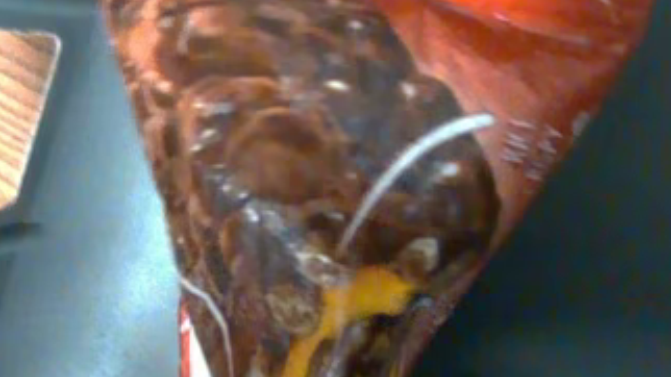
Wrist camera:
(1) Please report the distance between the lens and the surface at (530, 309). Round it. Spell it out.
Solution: Twelve centimetres.
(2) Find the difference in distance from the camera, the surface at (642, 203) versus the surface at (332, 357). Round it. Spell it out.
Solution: Four centimetres.
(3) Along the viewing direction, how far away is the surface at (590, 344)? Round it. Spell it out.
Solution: Eleven centimetres.
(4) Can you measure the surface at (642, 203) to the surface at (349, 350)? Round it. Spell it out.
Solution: Six centimetres.
